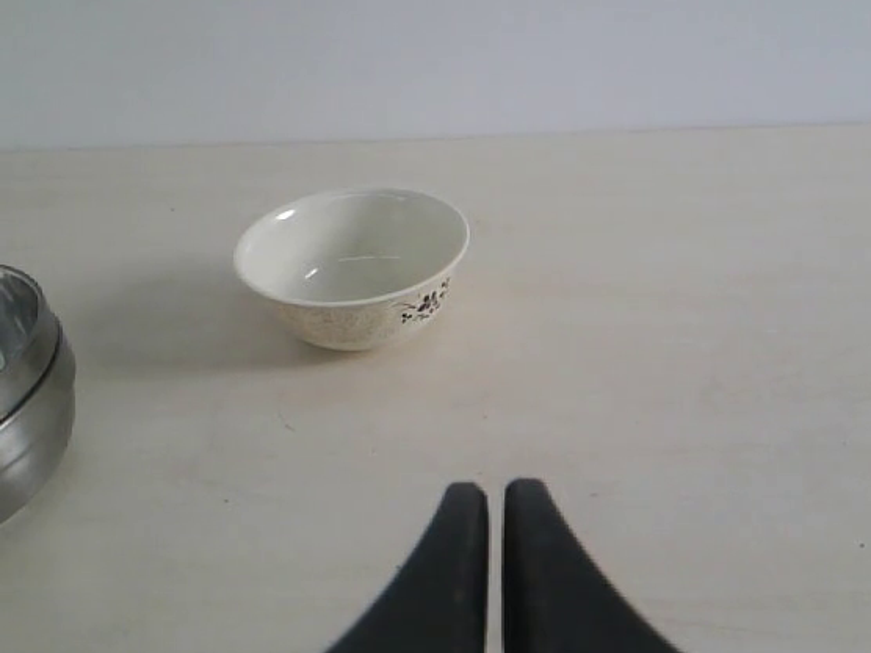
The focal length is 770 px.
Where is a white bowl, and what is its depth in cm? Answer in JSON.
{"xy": [353, 266], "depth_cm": 47.2}
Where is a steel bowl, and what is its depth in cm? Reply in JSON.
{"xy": [28, 326], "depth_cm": 32.1}
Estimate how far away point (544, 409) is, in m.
0.385
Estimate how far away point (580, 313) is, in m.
0.452
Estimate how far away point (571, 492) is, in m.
0.341
